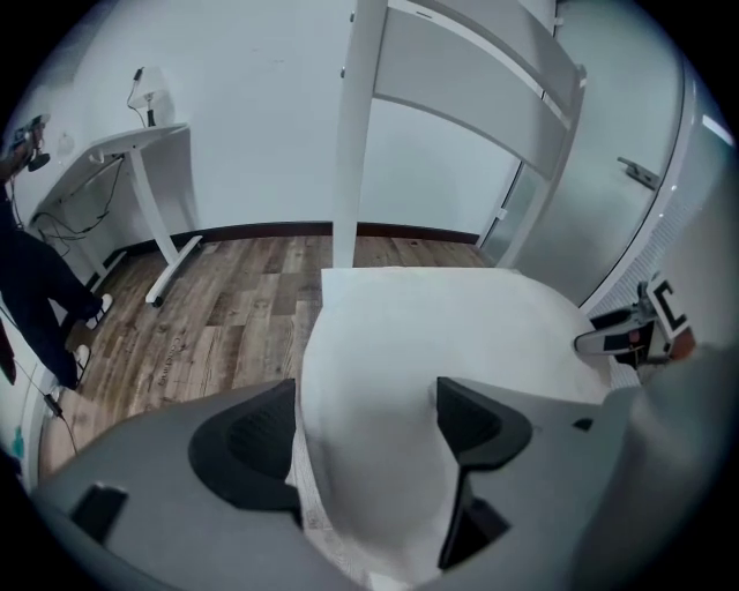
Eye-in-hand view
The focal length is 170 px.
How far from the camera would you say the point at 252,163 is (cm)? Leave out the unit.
74.6
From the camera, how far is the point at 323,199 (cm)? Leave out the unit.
101.0
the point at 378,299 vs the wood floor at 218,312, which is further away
wood floor at 218,312
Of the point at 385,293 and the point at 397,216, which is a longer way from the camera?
point at 397,216
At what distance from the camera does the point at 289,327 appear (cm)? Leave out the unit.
66.0
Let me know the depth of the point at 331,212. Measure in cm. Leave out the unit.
108.9
